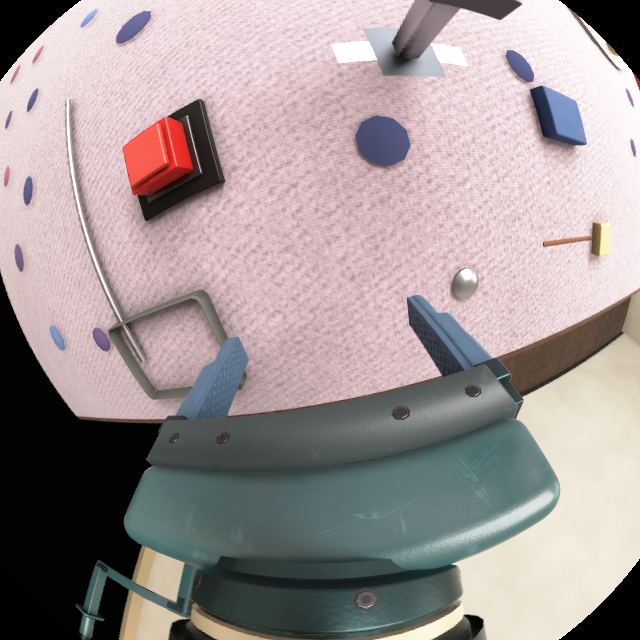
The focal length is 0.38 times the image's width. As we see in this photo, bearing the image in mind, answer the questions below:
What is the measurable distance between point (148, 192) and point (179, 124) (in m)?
0.072

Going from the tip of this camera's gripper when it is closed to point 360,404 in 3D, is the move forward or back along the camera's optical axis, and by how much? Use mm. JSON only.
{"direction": "back", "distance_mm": 91}

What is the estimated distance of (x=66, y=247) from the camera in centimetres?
20.2

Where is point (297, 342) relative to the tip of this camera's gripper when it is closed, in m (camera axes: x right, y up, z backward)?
(-0.027, -0.019, -0.118)

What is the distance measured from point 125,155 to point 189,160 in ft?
0.212

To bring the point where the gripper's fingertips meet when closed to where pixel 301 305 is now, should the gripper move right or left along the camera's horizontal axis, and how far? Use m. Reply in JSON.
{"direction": "left", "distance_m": 0.021}

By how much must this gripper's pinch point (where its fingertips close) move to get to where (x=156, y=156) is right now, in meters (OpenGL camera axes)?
(-0.136, 0.141, 0.019)

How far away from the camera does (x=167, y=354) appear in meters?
0.281

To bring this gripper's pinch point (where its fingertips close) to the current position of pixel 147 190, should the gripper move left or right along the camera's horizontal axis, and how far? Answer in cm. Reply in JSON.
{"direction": "left", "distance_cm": 16.2}

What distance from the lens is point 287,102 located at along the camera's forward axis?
156 mm

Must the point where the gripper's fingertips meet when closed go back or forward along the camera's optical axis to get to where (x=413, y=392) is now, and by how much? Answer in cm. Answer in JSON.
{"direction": "back", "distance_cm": 9.3}

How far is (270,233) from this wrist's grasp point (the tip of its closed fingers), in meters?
0.120

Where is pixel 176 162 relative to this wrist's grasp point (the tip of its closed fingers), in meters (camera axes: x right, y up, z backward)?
(-0.120, 0.136, 0.009)

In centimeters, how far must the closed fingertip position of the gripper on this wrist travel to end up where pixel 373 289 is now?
11.0

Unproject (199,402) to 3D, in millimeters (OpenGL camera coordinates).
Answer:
(-57, -39, -99)

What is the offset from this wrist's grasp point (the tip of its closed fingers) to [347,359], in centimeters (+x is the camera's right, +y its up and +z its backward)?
(3.1, -4.0, -12.8)

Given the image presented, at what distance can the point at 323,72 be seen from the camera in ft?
0.459

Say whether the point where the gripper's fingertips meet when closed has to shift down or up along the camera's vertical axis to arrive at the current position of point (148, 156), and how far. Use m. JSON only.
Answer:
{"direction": "up", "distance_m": 0.144}

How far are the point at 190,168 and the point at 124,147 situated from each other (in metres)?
0.073

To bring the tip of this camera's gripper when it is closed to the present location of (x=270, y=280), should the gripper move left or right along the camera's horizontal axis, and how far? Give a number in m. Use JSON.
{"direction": "left", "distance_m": 0.052}
